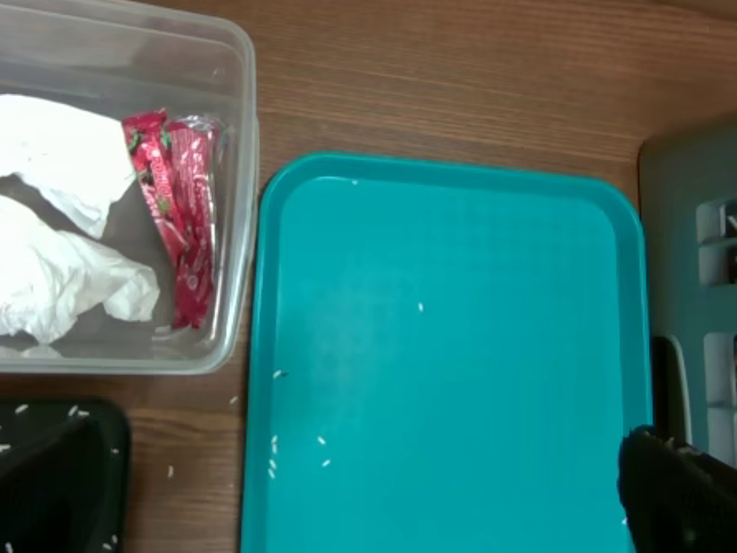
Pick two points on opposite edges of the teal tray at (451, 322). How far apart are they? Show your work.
Physical size ~ 29.9 cm
Edges: (252, 351), (648, 369)
Size in the image = sqrt((648 - 252)**2 + (369 - 351)**2) = 396 px
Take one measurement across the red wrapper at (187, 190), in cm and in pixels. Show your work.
Physical size ~ 11.0 cm
Edges: (170, 121), (213, 290)
Size in the image = sqrt((213 - 170)**2 + (290 - 121)**2) = 174 px
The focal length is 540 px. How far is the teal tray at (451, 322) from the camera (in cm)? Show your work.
Distance from the camera = focal length * physical size / size in the image = 540 * 29.9 / 396 = 40.8 cm
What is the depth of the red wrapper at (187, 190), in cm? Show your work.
Distance from the camera = focal length * physical size / size in the image = 540 * 11.0 / 174 = 34.1 cm
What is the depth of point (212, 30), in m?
0.281
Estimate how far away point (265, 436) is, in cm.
35.2
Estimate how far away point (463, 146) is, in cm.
42.1
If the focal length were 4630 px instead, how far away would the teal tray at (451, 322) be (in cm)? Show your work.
Distance from the camera = focal length * physical size / size in the image = 4630 * 29.9 / 396 = 349.6 cm
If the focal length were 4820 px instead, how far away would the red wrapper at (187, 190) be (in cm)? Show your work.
Distance from the camera = focal length * physical size / size in the image = 4820 * 11.0 / 174 = 304.7 cm
